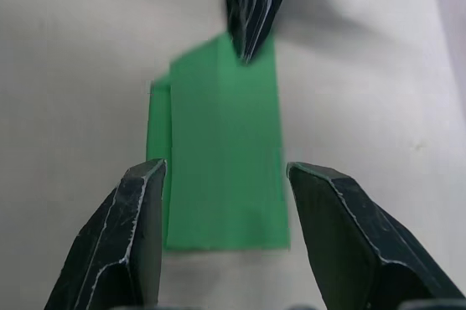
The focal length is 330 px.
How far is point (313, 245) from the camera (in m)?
0.08
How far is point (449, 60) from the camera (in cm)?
27.9
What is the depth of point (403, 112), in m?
0.23
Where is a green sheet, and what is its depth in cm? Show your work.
Pixel: (214, 121)
Edges: (206, 43), (222, 249)
Apparent size = √((222 - 206)² + (249 - 43)²) = 207 px
True size ≈ 10.1 cm
Depth = focal length × true size / apparent size = 330 × 10.1 / 207 = 16.1 cm
